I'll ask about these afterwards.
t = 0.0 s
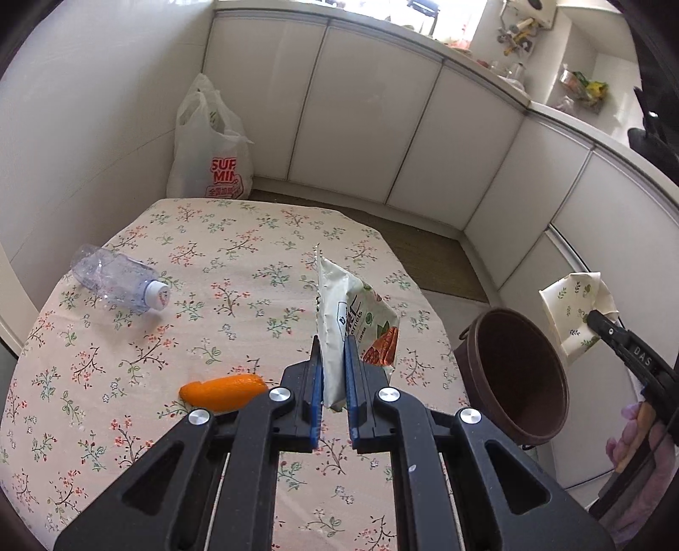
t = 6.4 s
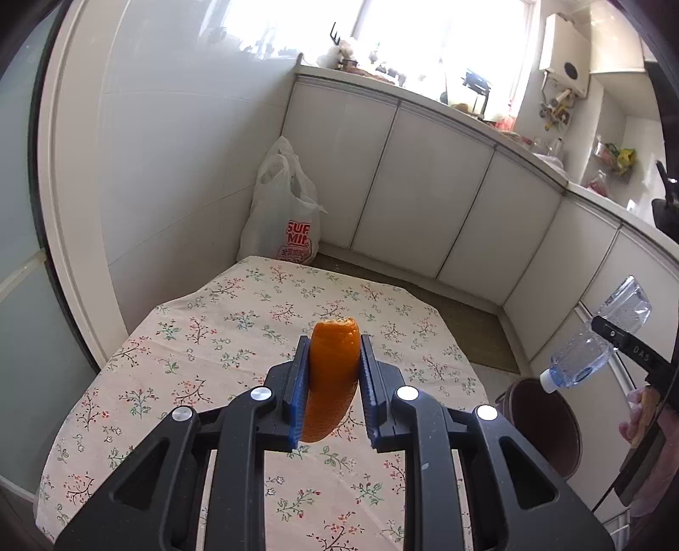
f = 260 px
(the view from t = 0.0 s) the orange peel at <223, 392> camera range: 21 centimetres
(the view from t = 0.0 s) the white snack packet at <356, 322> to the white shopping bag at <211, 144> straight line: 75 centimetres
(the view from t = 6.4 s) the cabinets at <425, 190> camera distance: 92 centimetres
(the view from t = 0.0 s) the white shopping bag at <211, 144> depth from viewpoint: 64 centimetres
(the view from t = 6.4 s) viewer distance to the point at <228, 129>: 57 centimetres
